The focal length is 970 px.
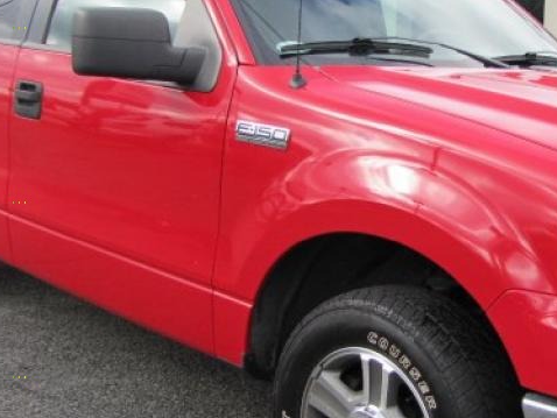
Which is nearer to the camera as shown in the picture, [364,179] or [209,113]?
[364,179]

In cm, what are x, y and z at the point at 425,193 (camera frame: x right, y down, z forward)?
(36, -4, 234)

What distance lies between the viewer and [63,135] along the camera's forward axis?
11.9 ft

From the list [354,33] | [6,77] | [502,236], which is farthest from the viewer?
[6,77]

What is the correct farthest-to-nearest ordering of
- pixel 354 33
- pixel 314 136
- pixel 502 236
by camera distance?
pixel 354 33, pixel 314 136, pixel 502 236

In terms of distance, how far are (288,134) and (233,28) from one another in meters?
0.52

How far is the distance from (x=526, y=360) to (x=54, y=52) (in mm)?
2391

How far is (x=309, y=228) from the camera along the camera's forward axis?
2.65m

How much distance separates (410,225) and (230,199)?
74cm

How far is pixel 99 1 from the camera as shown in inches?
151

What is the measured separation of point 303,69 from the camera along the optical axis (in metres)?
2.96

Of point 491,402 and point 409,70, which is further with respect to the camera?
point 409,70

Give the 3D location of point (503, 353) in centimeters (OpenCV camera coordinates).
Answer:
(55, 36, 234)

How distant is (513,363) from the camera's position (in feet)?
7.15

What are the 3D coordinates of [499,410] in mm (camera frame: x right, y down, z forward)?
(526, 481, 2262)

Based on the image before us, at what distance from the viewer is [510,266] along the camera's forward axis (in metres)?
2.16

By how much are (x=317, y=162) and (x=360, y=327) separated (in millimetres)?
473

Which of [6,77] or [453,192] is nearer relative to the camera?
[453,192]

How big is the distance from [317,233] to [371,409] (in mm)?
490

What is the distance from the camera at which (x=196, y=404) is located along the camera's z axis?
386 centimetres

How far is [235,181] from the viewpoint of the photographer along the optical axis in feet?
9.54

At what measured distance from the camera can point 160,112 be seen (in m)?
3.19

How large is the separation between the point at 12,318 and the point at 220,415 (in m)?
1.67
